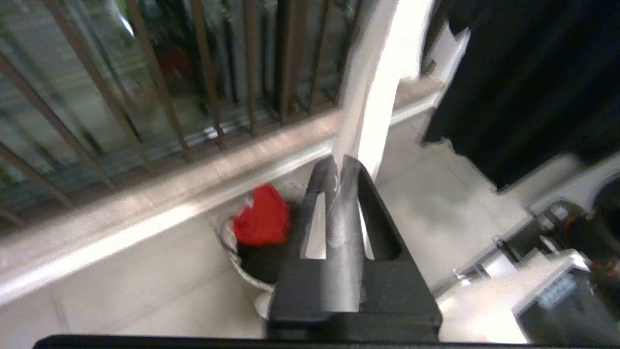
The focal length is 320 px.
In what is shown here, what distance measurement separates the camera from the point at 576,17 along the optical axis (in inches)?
24.49

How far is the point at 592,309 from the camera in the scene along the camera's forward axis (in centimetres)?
24.8

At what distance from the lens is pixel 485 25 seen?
2.452 feet

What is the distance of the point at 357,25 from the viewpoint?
1.043 m

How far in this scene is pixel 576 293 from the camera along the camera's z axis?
0.252m

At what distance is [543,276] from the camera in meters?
0.291

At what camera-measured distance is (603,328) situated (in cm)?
24.4

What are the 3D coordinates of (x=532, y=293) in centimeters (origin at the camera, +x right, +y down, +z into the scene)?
(19.2, 9.9, 27.2)

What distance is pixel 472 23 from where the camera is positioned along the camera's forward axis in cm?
76.3

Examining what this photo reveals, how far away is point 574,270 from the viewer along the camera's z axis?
0.874ft

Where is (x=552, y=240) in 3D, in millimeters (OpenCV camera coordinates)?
(420, 107, 547)

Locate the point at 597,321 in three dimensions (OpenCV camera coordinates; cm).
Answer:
(22.2, 11.0, 24.4)
